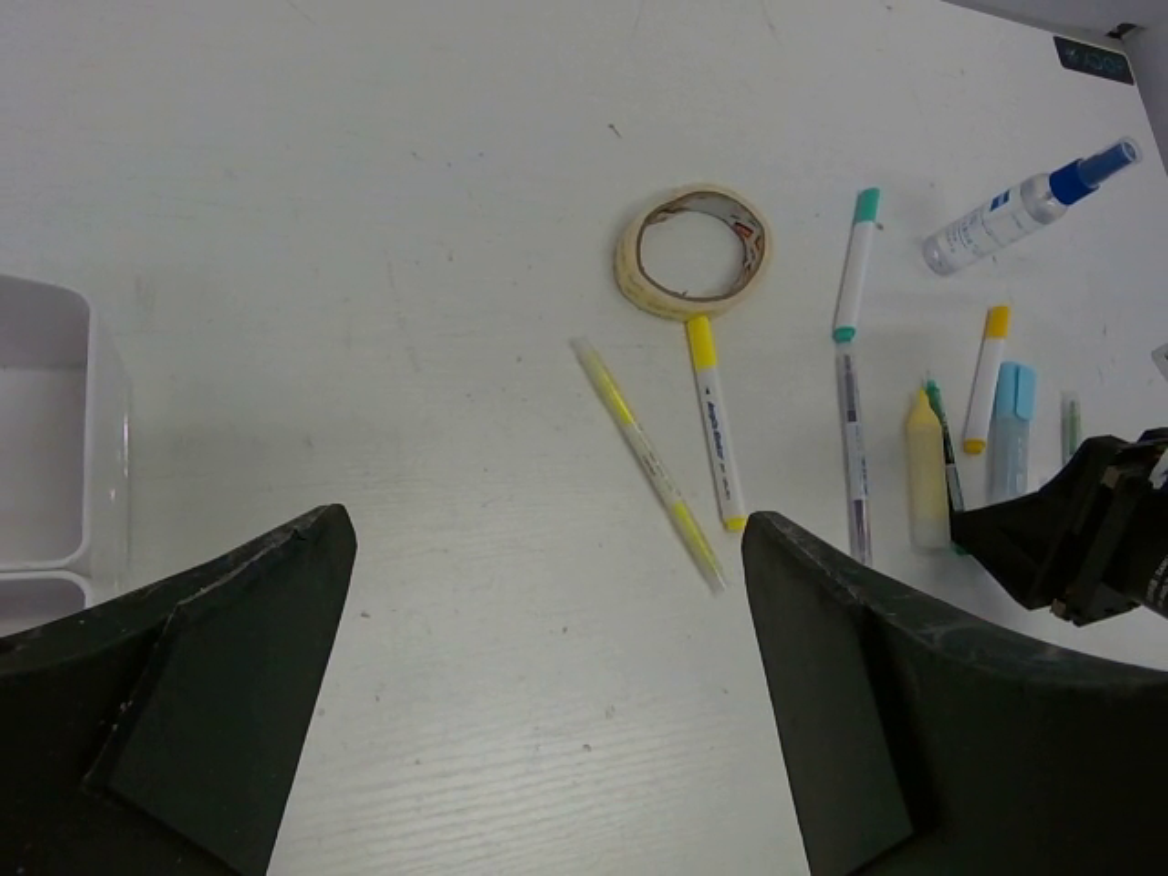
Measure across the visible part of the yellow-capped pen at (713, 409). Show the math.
Physical size: about 12.1 cm
Edge pixels: (696, 318), (736, 530)
Apparent size = sqrt((736 - 696)^2 + (530 - 318)^2) = 216 px
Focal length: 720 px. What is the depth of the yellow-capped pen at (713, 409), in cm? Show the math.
Depth = focal length * physical size / apparent size = 720 * 12.1 / 216 = 40.3 cm
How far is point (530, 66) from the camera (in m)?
0.416
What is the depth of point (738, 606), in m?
0.386
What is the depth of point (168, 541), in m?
0.293
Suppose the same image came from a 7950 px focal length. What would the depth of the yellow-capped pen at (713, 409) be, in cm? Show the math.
Depth = focal length * physical size / apparent size = 7950 * 12.1 / 216 = 445.3 cm
